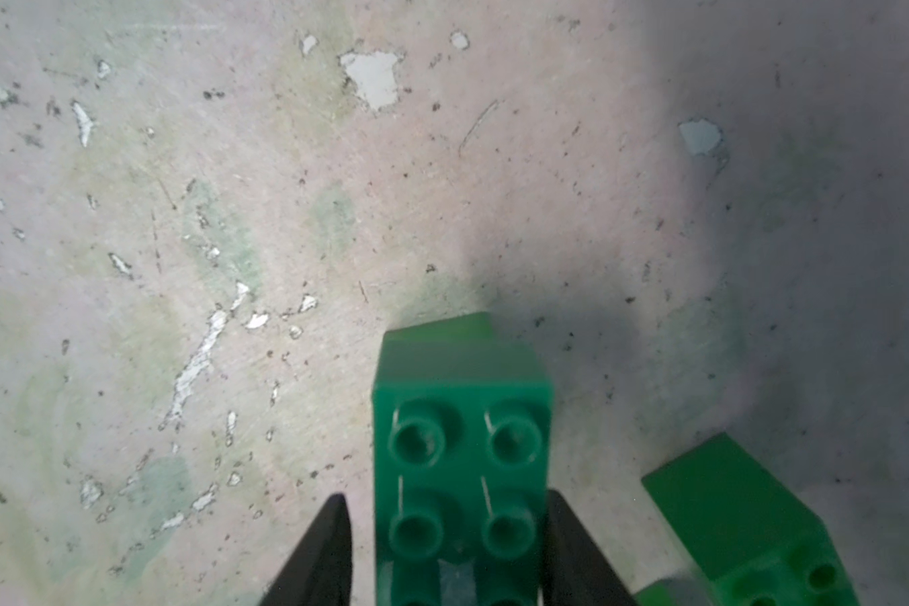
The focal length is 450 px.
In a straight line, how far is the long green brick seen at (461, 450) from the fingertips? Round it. 1 inch
